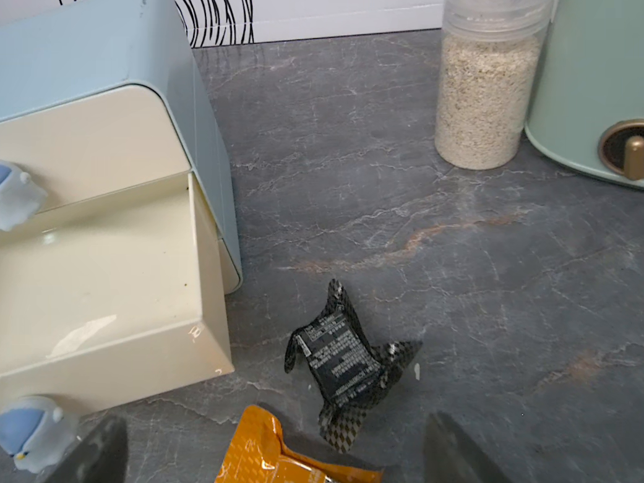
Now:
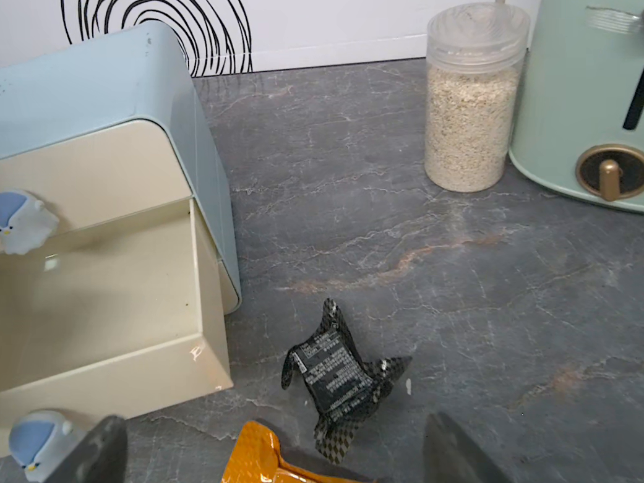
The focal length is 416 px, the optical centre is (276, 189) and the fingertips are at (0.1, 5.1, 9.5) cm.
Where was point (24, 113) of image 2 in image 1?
[9, 77]
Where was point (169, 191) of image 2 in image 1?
[166, 165]
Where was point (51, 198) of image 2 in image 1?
[38, 170]
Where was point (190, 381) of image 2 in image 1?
[189, 366]
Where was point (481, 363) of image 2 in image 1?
[493, 348]
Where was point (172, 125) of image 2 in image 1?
[169, 92]
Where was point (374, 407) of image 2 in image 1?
[382, 393]
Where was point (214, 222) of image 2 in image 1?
[214, 198]
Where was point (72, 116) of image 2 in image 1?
[60, 80]
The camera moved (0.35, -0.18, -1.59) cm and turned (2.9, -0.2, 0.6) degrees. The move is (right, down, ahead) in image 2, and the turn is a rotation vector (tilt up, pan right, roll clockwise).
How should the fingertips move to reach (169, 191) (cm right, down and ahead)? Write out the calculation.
In image 1: (166, 165)
Lens distortion: small
With the camera's turn undone = (166, 165) rotated by (-2.9, 0.2, -0.6) degrees = (168, 187)
Disparity in y = 187 − 191 = -4 px, too small to triangulate
Estimated depth ≈ 23.4 cm
Right of the camera = (x − centre x) × depth / focal length = (169 − 276) × 23.4 / 416 = -6.0 cm
Down from the camera = (y − centre y) × depth / focal length = (191 − 189) × 23.4 / 416 = 0.1 cm
From the fingertips = (right, down, depth) − fingertips = (-6.0, 0.1, 23.4) − (0.1, 5.1, 9.5) = (-6.1, -5.0, 13.9) cm
Between the fingers? no
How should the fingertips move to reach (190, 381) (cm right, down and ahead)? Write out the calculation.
In image 1: (189, 366)
Lens distortion: small, but non-square pixels can throw off triangulation
Estimated depth ≈ 20.2 cm
Right of the camera ≈ -4.2 cm
Down from the camera ≈ 8.7 cm
From the fingertips = (right, down, depth) − fingertips = (-4.2, 8.7, 20.2) − (0.1, 5.1, 9.5) = (-4.3, 3.6, 10.7) cm
Between the fingers? no
